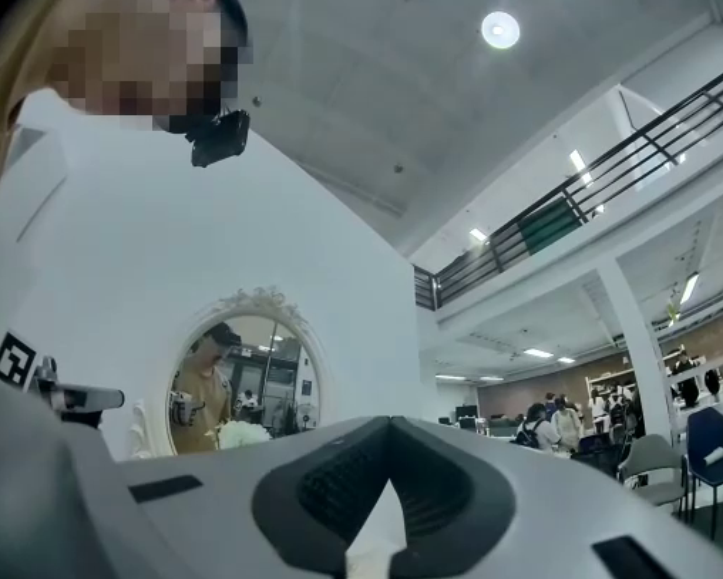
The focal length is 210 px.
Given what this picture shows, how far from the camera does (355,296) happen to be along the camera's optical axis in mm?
896

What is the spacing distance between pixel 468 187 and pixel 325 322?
4223 mm

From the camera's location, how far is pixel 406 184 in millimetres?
4278

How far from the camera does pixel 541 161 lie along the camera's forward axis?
2.769 m

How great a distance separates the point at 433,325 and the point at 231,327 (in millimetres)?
3196

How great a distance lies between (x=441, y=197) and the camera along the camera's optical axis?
4.080m

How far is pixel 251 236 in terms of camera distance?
2.613 feet

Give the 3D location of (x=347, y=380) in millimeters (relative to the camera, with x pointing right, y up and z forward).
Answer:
(-52, -311, 702)

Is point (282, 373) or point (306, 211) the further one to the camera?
point (306, 211)

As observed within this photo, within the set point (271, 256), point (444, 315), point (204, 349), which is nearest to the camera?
point (204, 349)

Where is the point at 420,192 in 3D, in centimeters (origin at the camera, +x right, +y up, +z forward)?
(118.5, 205.4, 424.6)

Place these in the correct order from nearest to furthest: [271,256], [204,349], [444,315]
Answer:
[204,349] → [271,256] → [444,315]

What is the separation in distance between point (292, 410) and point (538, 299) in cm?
265.0

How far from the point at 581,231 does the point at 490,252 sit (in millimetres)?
1390

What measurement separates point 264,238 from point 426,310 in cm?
304.5

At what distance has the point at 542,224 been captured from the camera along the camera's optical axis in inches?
85.77

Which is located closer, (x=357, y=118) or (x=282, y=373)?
(x=282, y=373)

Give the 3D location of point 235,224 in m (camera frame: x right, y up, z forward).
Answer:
(-0.492, 0.258, 0.793)

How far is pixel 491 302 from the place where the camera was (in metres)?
2.474

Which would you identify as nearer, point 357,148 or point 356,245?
point 356,245

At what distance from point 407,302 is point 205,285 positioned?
2.813 feet

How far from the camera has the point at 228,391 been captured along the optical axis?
56.3 cm

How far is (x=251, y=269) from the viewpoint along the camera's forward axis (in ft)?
2.389
